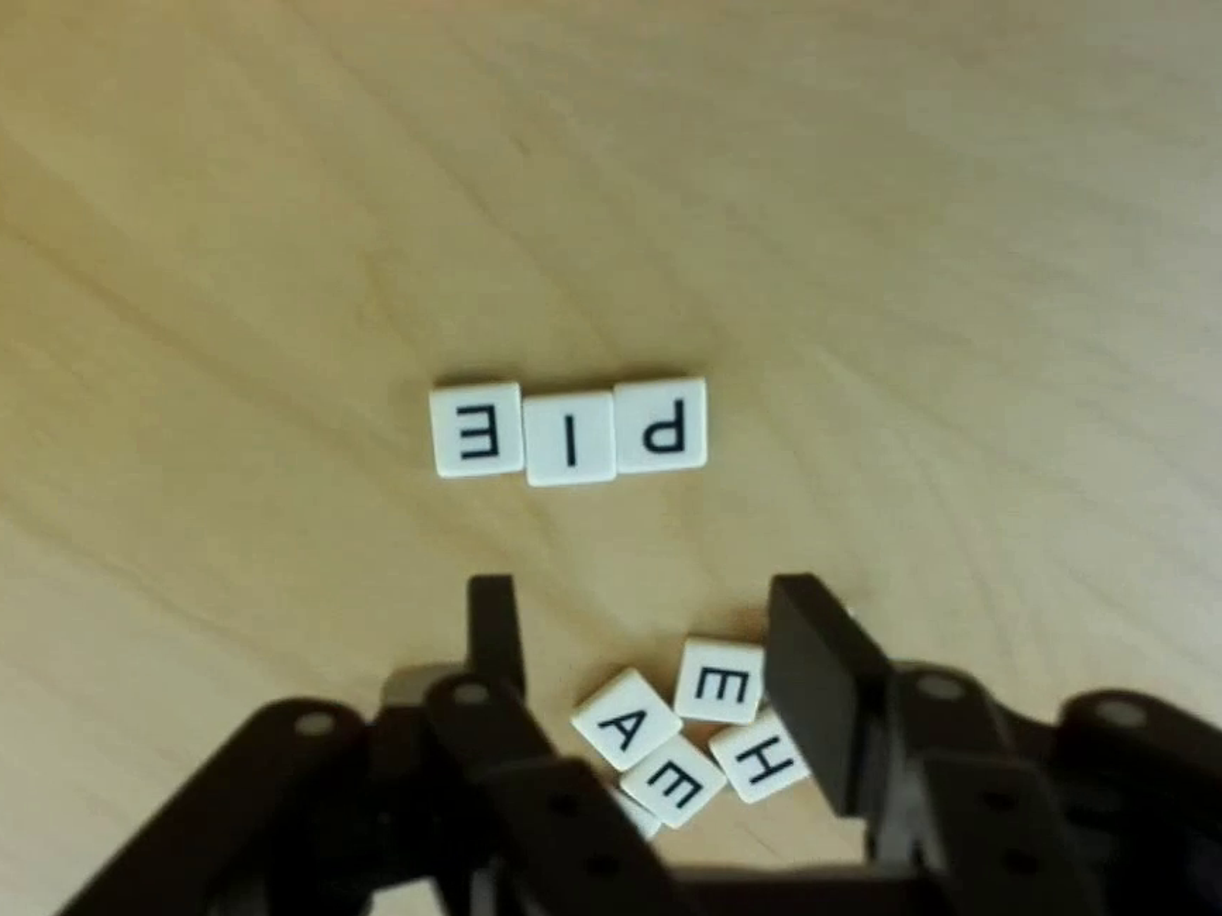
[request] With y measured downward from the top of the image, whose center has the higher y number, the block at <627, 720> or the tile at <571, 455>?
[reply] the block
[request] Which of the block at <627, 720> or the tile at <571, 455> would a wiper moving upward from the image's bottom border reach sooner?
[reply] the block
